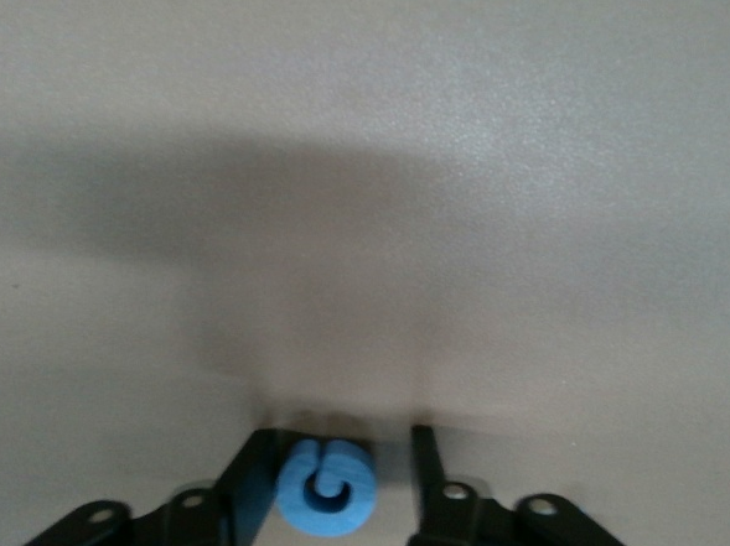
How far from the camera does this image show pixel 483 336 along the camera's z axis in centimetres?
14.5

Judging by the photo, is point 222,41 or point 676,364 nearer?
point 222,41

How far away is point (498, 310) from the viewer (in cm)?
14.4

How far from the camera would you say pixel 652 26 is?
0.127 metres

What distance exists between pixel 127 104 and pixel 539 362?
14.0cm

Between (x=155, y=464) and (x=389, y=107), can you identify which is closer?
(x=389, y=107)

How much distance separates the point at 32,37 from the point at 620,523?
0.757 feet

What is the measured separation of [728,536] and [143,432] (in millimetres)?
201

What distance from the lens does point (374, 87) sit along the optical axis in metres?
0.130

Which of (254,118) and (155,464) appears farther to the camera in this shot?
(155,464)

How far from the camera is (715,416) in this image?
0.152 metres

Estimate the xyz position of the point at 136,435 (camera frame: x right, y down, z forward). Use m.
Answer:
(-0.072, 0.051, 0.151)

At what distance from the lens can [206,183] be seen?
0.442ft

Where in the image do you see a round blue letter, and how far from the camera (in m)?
(326, 487), 0.143 m

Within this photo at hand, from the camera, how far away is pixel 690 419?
15.2 cm

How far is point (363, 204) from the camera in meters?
0.137

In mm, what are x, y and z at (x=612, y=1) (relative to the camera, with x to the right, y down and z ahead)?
(66, -72, 125)

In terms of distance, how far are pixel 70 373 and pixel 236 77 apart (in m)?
0.101
